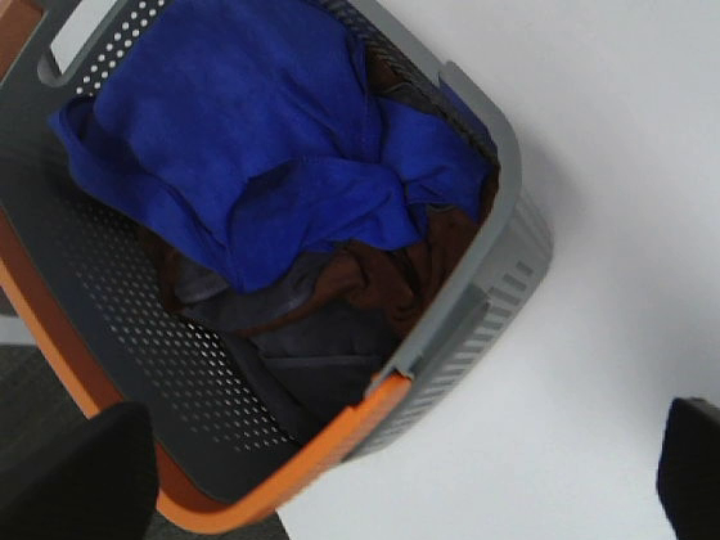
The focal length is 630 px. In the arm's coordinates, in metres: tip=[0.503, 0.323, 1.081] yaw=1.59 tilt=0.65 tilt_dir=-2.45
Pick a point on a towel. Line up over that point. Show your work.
Towel: pixel (246, 143)
Spot straight below the gripper: (615, 392)
Error right in the picture ≈ -0.260 m
Error up in the picture ≈ 0.183 m
Picture right, in the arm's axes = (cos(yaw), sin(yaw)) = (cos(1.59), sin(1.59)) = (-0.019, 1.000)
Picture up, in the arm's axes = (-sin(yaw), cos(yaw)) = (-1.000, -0.019)
Move = error right * picture right + error up * picture up = -0.260 * (-0.019, 1.000) + 0.183 * (-1.000, -0.019) = (-0.178, -0.263) m
New position = tip + move = (0.503, 0.323) + (-0.178, -0.263) = (0.325, 0.060) m
Distance to move = sqrt((-0.178)^2 + (-0.263)^2) = 0.318 m
Lined up before moving (within 0.02 m)? 0.318 >= 0.02, so no
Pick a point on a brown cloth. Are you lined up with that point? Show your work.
Brown cloth: pixel (387, 275)
Spot straight below the gripper: (615, 392)
Error right in the picture ≈ -0.149 m
Error up in the picture ≈ 0.079 m
Picture right, in the arm's axes = (cos(yaw), sin(yaw)) = (cos(1.59), sin(1.59)) = (-0.019, 1.000)
Picture up, in the arm's axes = (-sin(yaw), cos(yaw)) = (-1.000, -0.019)
Move = error right * picture right + error up * picture up = -0.149 * (-0.019, 1.000) + 0.079 * (-1.000, -0.019) = (-0.076, -0.151) m
New position = tip + move = (0.503, 0.323) + (-0.076, -0.151) = (0.427, 0.172) m
Distance to move = sqrt((-0.076)^2 + (-0.151)^2) = 0.169 m
Lined up (within 0.02 m)? 0.169 >= 0.02, so no
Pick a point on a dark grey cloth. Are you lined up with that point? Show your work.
Dark grey cloth: pixel (310, 349)
Spot straight below the gripper: (615, 392)
Error right in the picture ≈ -0.197 m
Error up in the picture ≈ 0.026 m
Picture right, in the arm's axes = (cos(yaw), sin(yaw)) = (cos(1.59), sin(1.59)) = (-0.019, 1.000)
Picture up, in the arm's axes = (-sin(yaw), cos(yaw)) = (-1.000, -0.019)
Move = error right * picture right + error up * picture up = -0.197 * (-0.019, 1.000) + 0.026 * (-1.000, -0.019) = (-0.022, -0.197) m
New position = tip + move = (0.503, 0.323) + (-0.022, -0.197) = (0.481, 0.126) m
Distance to move = sqrt((-0.022)^2 + (-0.197)^2) = 0.198 m
Lined up (within 0.02 m)? 0.198 >= 0.02, so no
